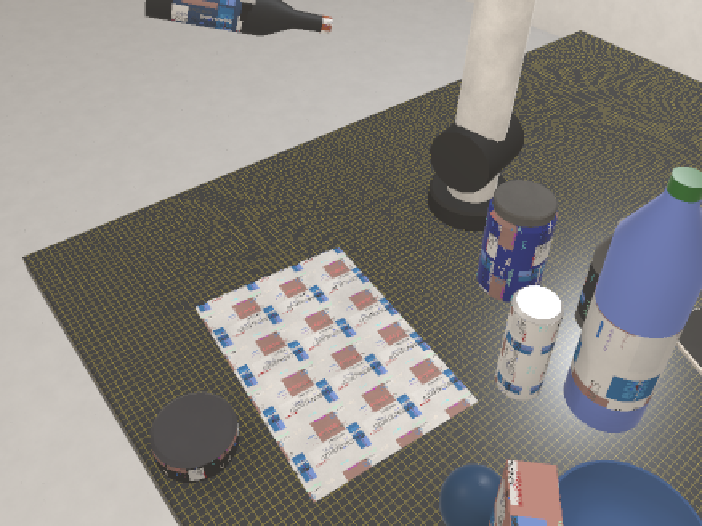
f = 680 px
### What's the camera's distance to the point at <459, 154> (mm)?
903

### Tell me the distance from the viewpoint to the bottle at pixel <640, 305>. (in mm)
612

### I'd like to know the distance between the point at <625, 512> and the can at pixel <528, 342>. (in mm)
181

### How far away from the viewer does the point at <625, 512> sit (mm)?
676

